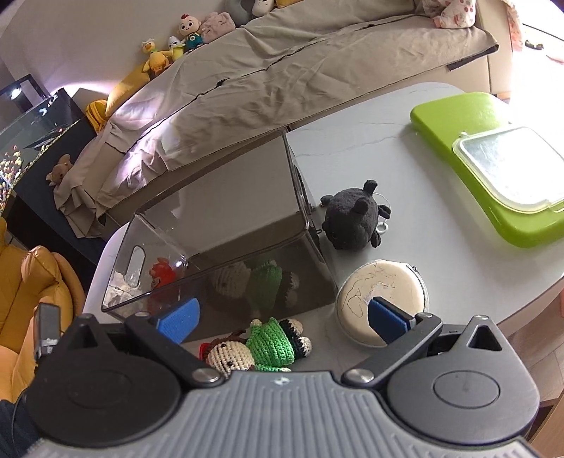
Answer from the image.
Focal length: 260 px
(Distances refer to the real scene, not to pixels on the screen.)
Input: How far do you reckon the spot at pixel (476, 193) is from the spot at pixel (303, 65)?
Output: roughly 0.900 meters
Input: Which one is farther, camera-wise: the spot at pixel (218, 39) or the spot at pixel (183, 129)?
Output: the spot at pixel (218, 39)
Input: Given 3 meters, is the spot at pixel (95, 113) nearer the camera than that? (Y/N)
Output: Y
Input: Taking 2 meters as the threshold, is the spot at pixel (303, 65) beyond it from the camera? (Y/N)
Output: N
